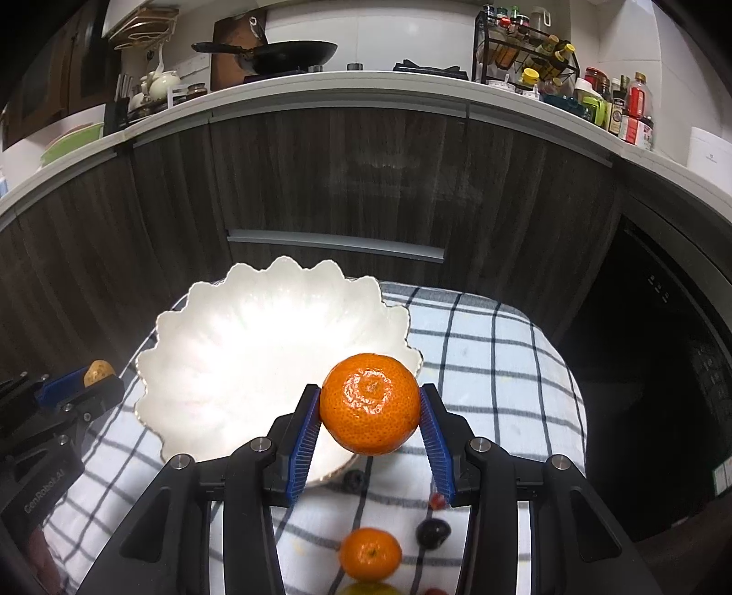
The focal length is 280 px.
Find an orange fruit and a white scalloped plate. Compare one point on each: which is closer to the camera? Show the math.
Orange fruit: at (369, 395), depth: about 10.3 cm
White scalloped plate: at (232, 362), depth: about 29.7 cm
Depths: 10.3 < 29.7
Closer: orange fruit
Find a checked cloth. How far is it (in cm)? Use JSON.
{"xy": [497, 372], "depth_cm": 30.7}
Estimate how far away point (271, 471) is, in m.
0.07
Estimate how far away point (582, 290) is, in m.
0.58
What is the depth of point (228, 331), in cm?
31.9
